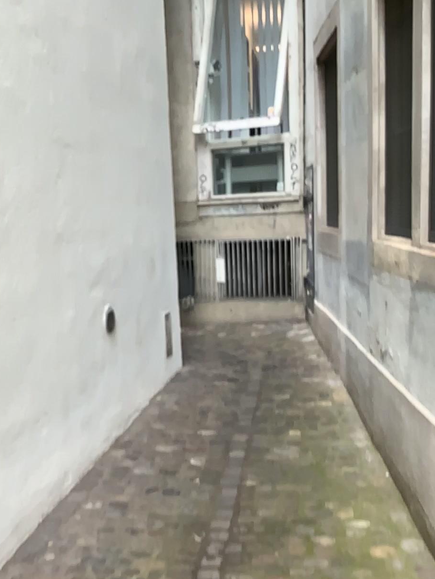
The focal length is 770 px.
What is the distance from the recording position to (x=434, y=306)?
284 cm

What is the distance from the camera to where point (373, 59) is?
390cm

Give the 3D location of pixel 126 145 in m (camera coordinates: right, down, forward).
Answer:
(-0.55, -0.86, 4.68)

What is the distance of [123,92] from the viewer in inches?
182

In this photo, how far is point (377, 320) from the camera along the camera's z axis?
3919 mm

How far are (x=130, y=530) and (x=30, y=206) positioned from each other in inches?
57.1

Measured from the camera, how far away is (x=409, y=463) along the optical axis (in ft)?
10.6

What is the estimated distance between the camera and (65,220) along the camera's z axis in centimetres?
369

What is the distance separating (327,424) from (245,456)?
632 mm

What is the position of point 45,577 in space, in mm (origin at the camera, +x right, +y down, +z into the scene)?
(-652, 1088, 2827)

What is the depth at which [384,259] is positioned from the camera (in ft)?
11.7

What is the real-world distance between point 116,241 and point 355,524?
82.8 inches

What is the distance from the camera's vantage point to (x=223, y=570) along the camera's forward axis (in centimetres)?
286

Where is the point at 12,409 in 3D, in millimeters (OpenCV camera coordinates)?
(-839, 492, 3104)

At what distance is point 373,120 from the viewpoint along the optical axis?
13.1ft

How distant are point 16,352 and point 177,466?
114 cm
